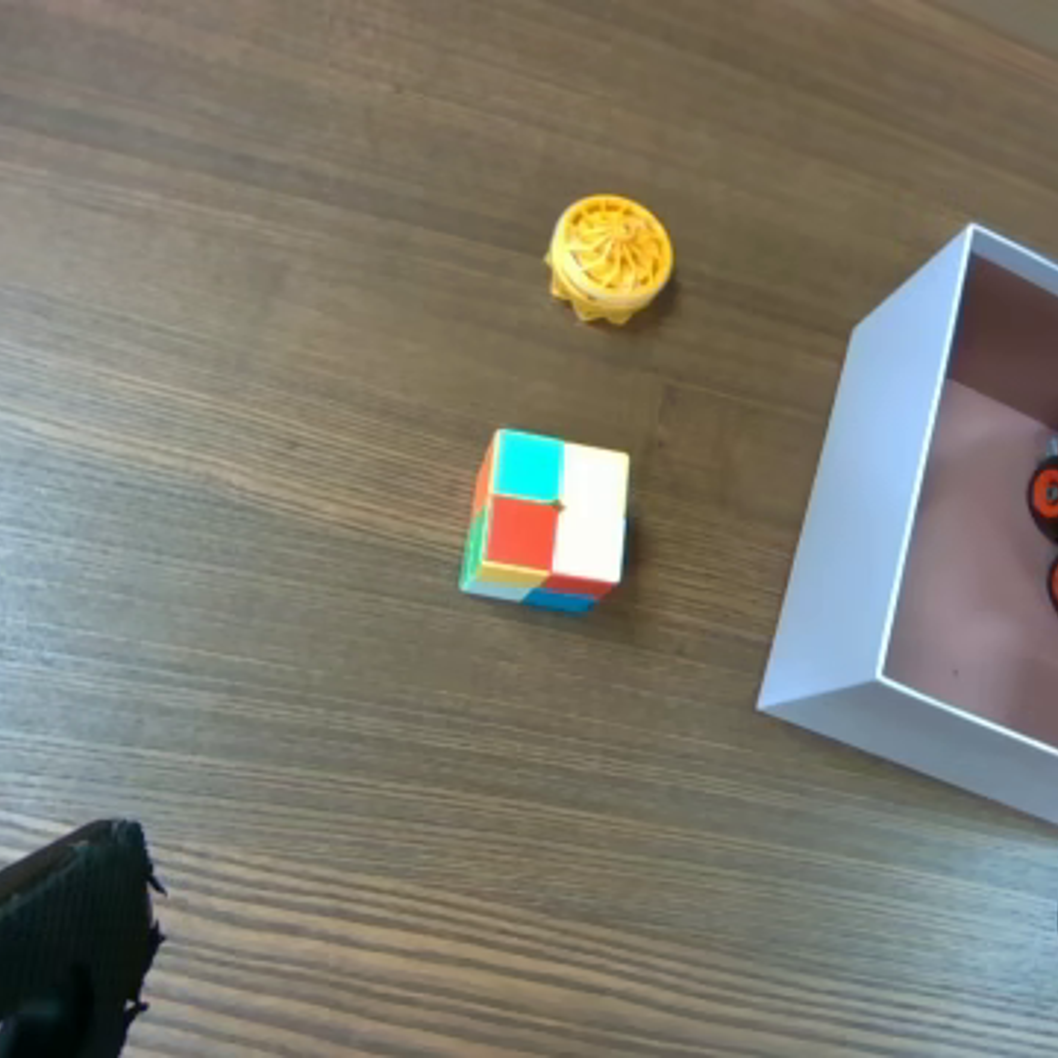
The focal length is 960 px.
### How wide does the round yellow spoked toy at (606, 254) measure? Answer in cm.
5.3 centimetres.

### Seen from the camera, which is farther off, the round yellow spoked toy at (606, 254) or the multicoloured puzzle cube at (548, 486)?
The round yellow spoked toy.

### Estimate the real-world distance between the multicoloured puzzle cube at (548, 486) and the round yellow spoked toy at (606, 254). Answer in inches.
4.8 inches.

